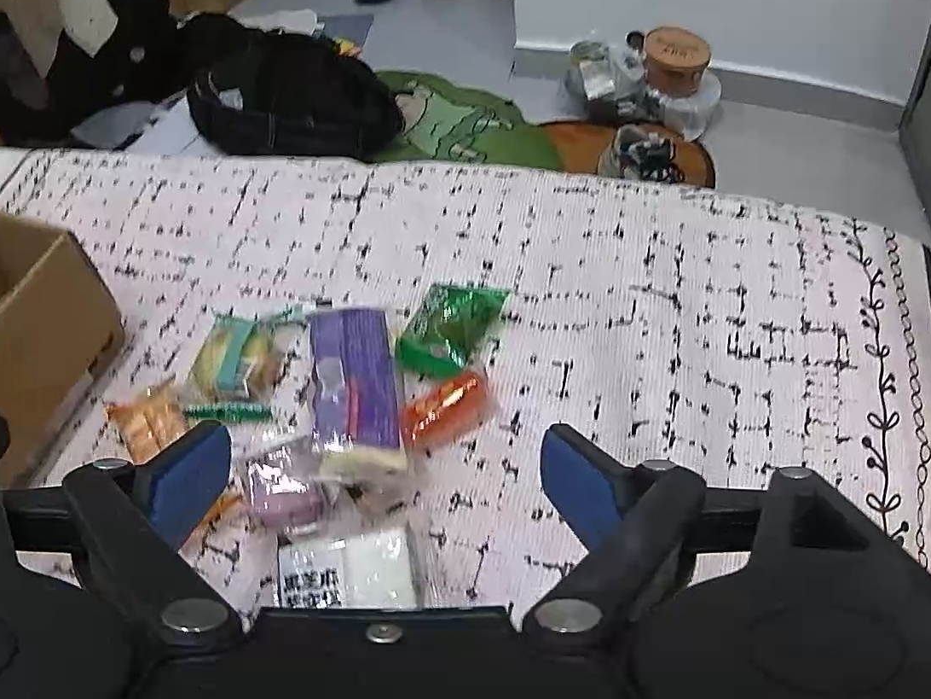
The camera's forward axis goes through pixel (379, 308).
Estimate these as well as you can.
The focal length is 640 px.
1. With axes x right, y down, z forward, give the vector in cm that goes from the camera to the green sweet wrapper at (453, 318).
(3.6, 2.1, 32.8)
